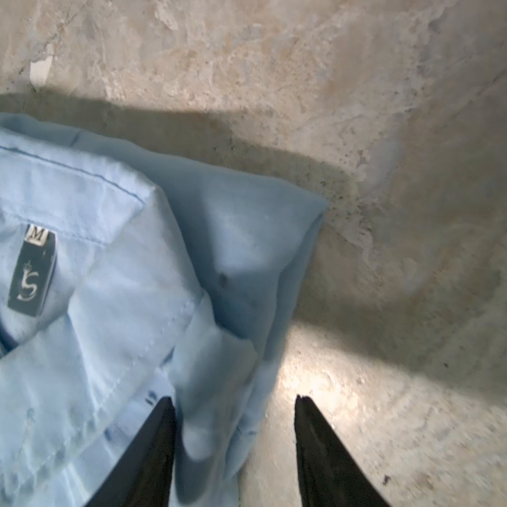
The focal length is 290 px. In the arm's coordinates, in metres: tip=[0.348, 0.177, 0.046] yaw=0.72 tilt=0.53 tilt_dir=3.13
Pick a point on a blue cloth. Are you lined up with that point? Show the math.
Blue cloth: pixel (20, 398)
Where the gripper would land: (259, 364)
Offset right in the image ≈ -0.104 m
Offset up in the image ≈ -0.019 m
Image right, in the arm's axes = (cos(yaw), sin(yaw)) = (cos(0.72), sin(0.72)) = (0.752, 0.659)
Image up, in the arm's axes = (-sin(yaw), cos(yaw)) = (-0.659, 0.752)
Move = offset right × image right + offset up × image up = -0.104 × (0.752, 0.659) + (-0.019) × (-0.659, 0.752) = (-0.066, -0.083) m
New position = tip + move = (0.348, 0.177) + (-0.066, -0.083) = (0.282, 0.094) m
Length of the move = √((-0.066)² + (-0.083)²) = 0.106 m
Lined up (within 0.02 m)? 0.106 ≥ 0.02, so no
